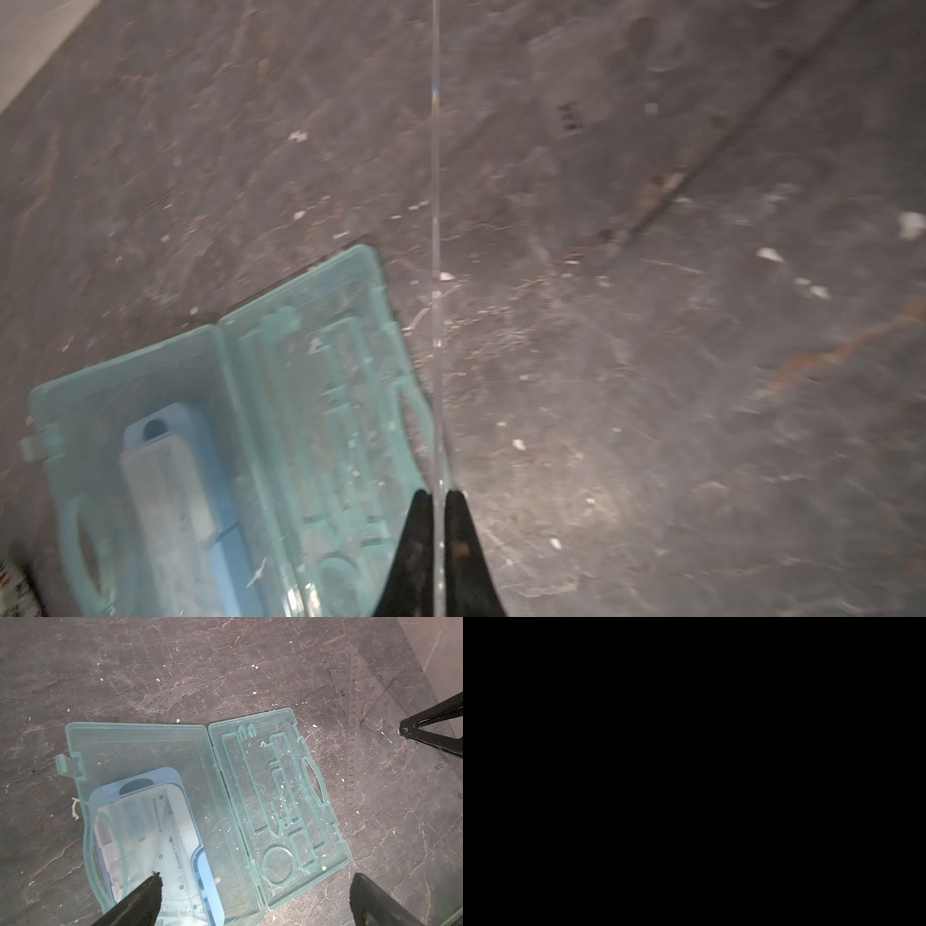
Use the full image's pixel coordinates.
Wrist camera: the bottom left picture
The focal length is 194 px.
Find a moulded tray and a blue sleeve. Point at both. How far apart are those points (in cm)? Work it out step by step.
Moulded tray: at (280, 793), depth ≈ 30.6 cm
Blue sleeve: at (207, 883), depth ≈ 23.2 cm
Gap in the image plane ≈ 13.5 cm
Depth gap = 30.6 − 23.2 = 7.4 cm
Straight-line distance = √(gap in the image plane² + depth gap²) = √(13.5² + 7.4²) = 15.4 cm
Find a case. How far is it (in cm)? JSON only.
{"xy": [136, 747], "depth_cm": 26.4}
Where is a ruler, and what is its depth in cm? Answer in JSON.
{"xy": [367, 702], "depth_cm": 41.3}
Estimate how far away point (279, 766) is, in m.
0.317
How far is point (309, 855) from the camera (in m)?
0.293
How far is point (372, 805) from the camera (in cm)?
34.9
